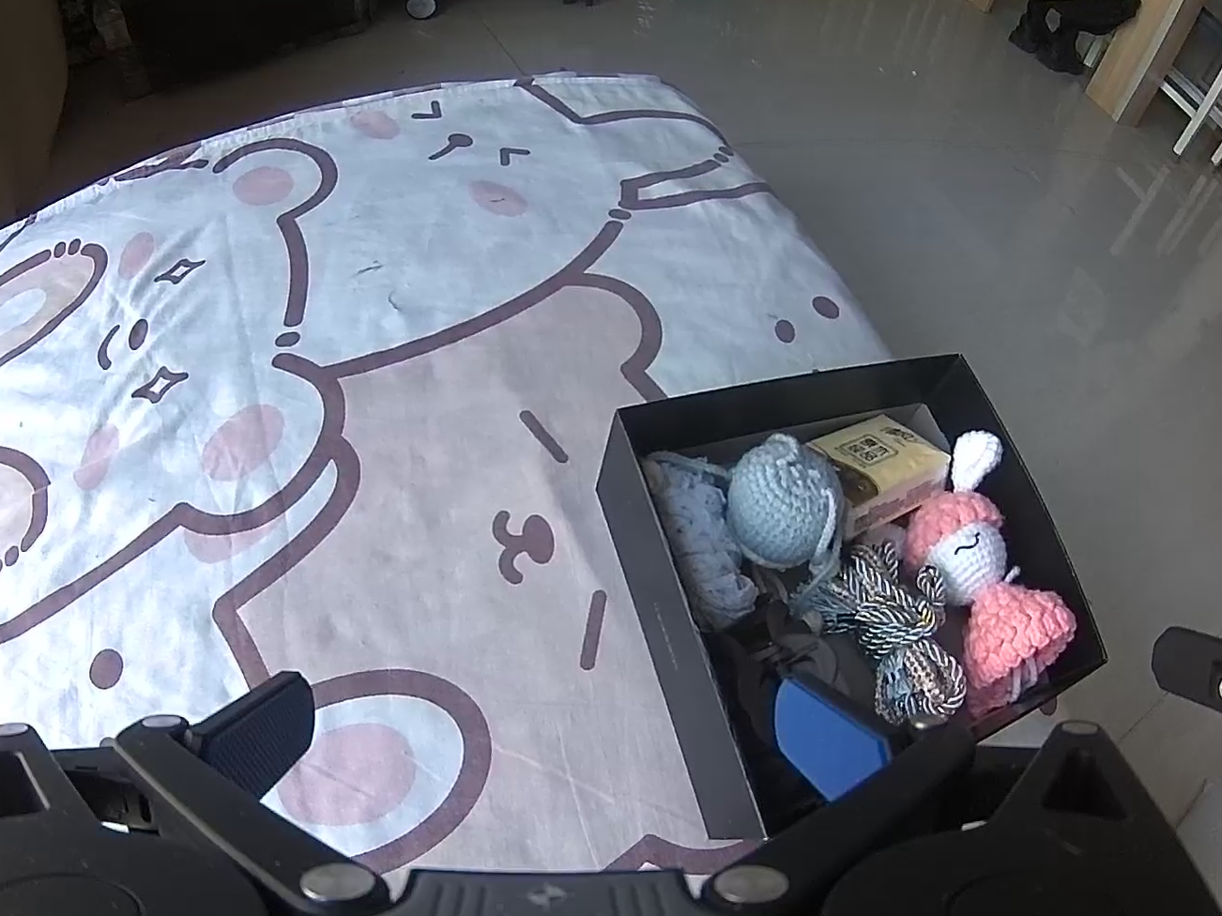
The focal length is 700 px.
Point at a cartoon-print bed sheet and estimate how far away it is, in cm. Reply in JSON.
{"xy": [264, 393], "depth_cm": 36.2}
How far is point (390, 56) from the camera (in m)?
0.859
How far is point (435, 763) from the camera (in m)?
0.284
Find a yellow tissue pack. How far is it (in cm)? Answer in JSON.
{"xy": [884, 460], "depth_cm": 31.2}
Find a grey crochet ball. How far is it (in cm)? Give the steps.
Location: (782, 497)
Opposite edges: (747, 560), (832, 466)
Span in pixels = sqrt((832 - 747)^2 + (560 - 466)^2) = 127 px
Physical span: about 5.3 cm
Distance = focal length * physical span / span in pixels = 700 * 5.3 / 127 = 29.2 cm
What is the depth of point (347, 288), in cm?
39.8
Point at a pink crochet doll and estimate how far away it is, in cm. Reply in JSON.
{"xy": [988, 582], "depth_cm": 28.3}
